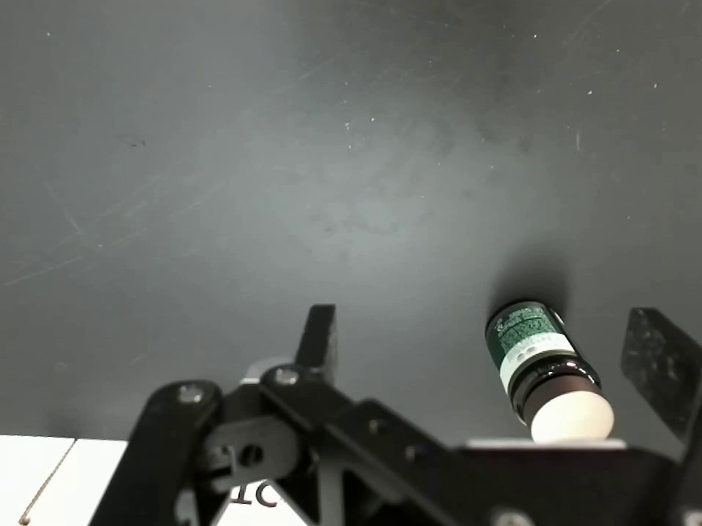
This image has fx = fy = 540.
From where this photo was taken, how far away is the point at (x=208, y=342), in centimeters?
The distance from the camera to the point at (x=208, y=342) is 45.5 centimeters.
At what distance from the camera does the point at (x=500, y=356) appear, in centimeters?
The point at (x=500, y=356) lies at roughly 40.6 centimeters from the camera.
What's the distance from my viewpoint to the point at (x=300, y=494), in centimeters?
Seen from the camera, the point at (x=300, y=494) lies at a depth of 11.0 centimeters.
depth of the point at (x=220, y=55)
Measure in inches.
The range from the camera to the point at (x=220, y=55) is 14.2 inches.
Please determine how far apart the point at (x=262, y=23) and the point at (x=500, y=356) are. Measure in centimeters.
Taking depth into account, the point at (x=262, y=23) and the point at (x=500, y=356) are 29.0 centimeters apart.
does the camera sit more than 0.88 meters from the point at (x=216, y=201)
No
